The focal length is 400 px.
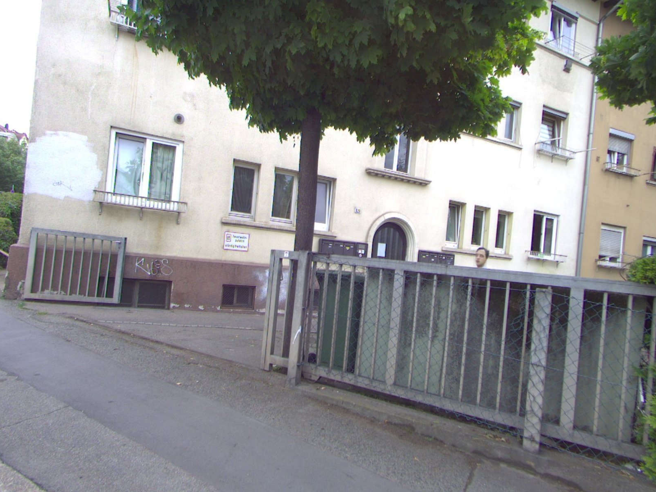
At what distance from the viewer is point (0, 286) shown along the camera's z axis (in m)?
6.67

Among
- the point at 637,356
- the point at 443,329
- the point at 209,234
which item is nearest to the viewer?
the point at 637,356

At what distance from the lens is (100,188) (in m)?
7.03

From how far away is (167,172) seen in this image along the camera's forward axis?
7.61 meters

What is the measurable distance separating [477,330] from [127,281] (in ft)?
21.1

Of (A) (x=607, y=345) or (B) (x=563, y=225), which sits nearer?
(A) (x=607, y=345)

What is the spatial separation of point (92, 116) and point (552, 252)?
39.7ft

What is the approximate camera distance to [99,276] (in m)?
6.85

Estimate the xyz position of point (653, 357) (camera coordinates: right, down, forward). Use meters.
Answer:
(2.55, 0.84, 3.14)

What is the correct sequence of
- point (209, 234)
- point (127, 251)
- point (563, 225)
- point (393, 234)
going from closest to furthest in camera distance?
point (127, 251)
point (209, 234)
point (393, 234)
point (563, 225)

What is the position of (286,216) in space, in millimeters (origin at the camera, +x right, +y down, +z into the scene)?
(-916, -614, 8913)

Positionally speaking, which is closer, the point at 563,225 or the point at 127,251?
the point at 127,251

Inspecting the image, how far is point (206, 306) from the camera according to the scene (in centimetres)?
768

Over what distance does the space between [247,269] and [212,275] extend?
2.24 ft

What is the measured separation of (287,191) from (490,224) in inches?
221

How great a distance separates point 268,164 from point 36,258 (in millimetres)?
4288

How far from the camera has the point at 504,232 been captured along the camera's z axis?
1149cm

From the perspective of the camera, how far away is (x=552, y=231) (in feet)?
40.0

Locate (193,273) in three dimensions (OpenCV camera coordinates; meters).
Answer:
(-2.52, 0.50, 7.59)

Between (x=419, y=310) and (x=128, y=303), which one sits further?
(x=128, y=303)

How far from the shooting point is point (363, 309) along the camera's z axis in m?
4.06

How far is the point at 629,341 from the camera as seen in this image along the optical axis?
271cm

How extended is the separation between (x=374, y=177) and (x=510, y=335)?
21.6 ft
